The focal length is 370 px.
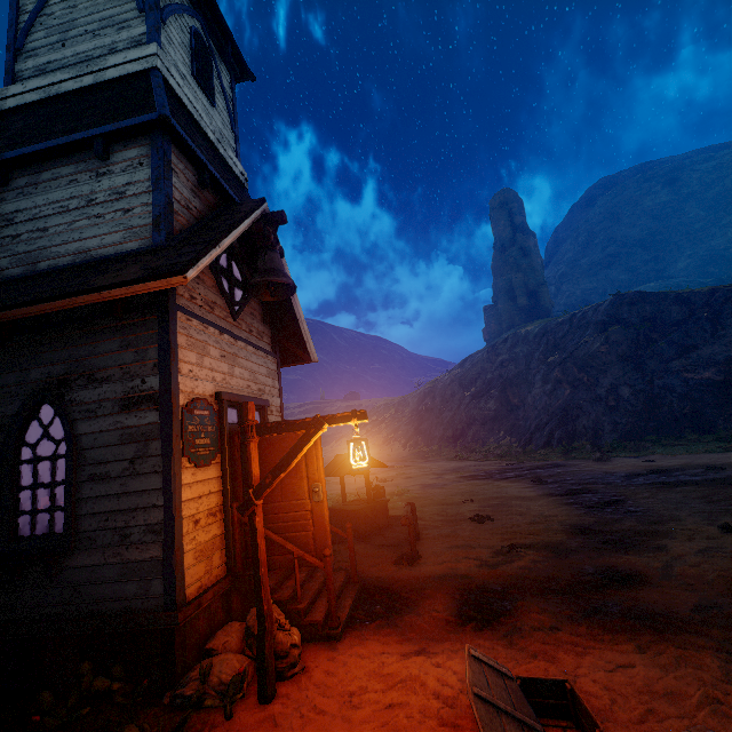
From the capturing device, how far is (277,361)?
899 cm

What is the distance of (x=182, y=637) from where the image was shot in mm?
4641

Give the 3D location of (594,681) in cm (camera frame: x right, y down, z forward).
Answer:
(235, 324, 377)

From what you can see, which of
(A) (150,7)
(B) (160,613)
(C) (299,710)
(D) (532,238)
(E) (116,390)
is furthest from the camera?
(D) (532,238)

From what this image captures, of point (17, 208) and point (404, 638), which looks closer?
point (404, 638)

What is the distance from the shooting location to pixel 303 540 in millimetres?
5641

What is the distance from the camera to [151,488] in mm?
4770

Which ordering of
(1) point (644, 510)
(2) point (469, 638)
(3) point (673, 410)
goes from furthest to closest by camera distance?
(3) point (673, 410) > (1) point (644, 510) > (2) point (469, 638)

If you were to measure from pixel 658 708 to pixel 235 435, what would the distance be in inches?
233

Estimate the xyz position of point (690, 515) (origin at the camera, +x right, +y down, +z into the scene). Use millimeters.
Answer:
(7600, 3498, 8578)

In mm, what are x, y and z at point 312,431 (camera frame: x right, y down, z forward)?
(-642, 794, 4418)

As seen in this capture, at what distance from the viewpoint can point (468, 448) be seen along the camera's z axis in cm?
3559

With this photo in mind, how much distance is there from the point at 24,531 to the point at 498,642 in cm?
1075

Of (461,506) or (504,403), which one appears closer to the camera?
(461,506)

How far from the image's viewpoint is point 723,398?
70.7ft

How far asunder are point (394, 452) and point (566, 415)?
1967cm

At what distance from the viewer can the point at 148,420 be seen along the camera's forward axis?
16.3 feet

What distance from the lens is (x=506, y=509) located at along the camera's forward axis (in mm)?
11367

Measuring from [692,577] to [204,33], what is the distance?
14849 mm

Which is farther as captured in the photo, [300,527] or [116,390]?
[300,527]

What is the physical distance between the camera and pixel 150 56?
655 centimetres

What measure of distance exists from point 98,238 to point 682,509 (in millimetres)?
13643

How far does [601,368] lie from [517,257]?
38766mm
